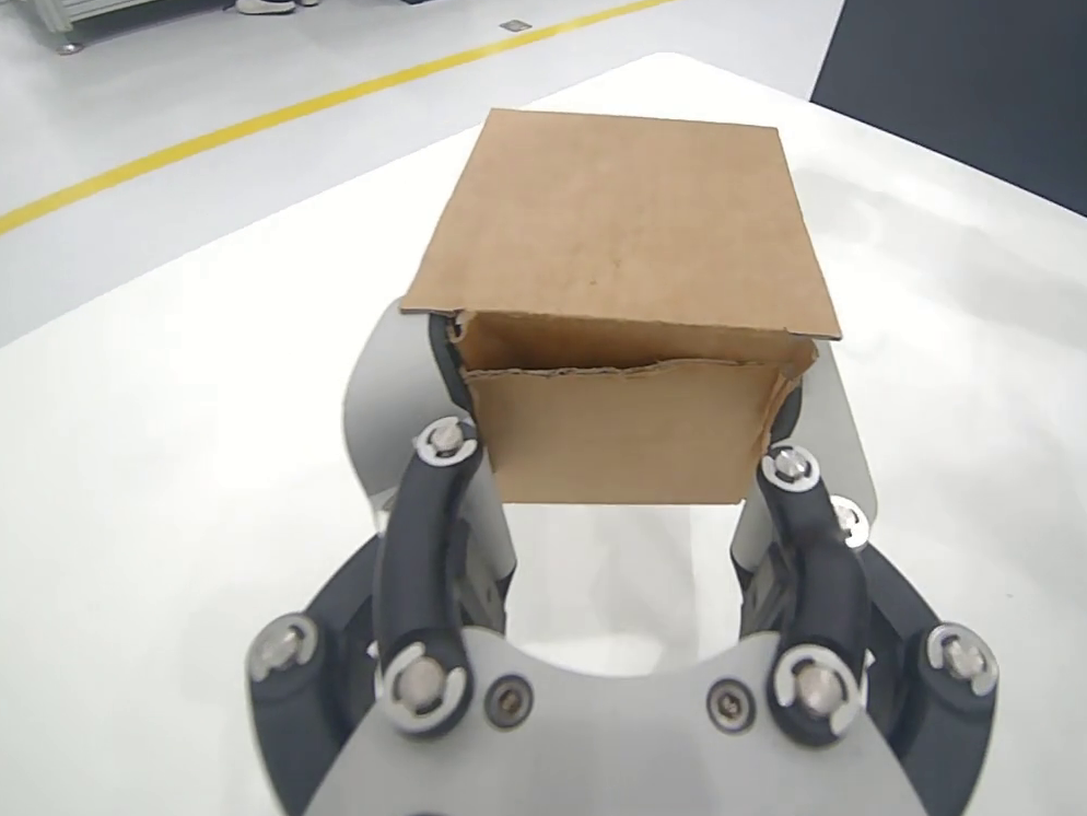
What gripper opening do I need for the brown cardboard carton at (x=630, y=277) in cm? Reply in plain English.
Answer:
8.5 centimetres
